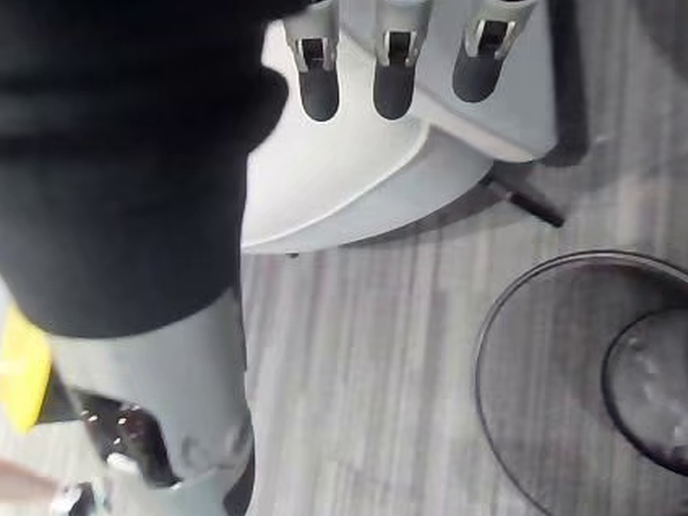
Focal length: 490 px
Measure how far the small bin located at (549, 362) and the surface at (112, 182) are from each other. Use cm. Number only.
69.9
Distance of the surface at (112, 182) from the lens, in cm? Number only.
4.8
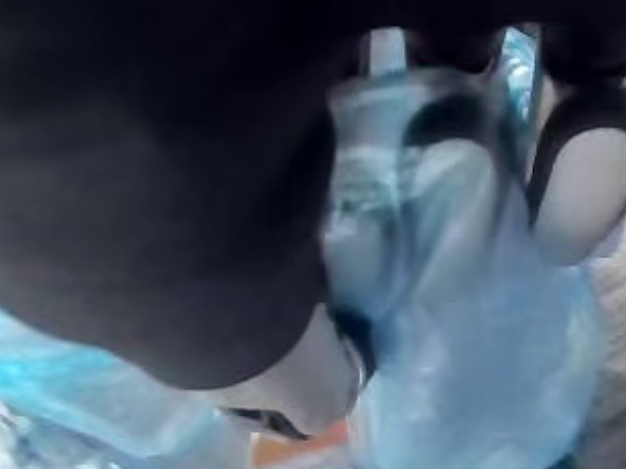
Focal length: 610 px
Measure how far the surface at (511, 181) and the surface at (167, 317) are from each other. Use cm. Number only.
8.7
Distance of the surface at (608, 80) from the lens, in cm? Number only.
8.9
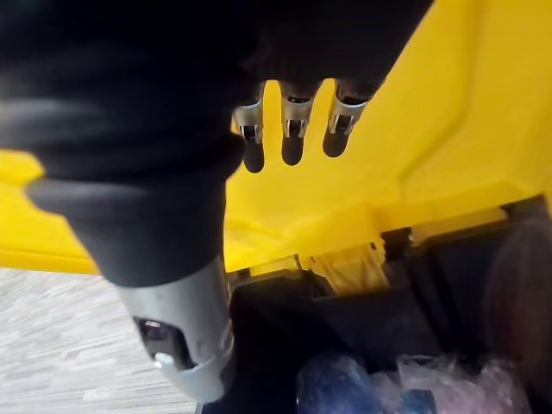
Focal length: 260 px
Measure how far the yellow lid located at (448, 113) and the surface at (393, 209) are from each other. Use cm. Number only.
9.5
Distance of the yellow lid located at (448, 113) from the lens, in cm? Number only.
19.9
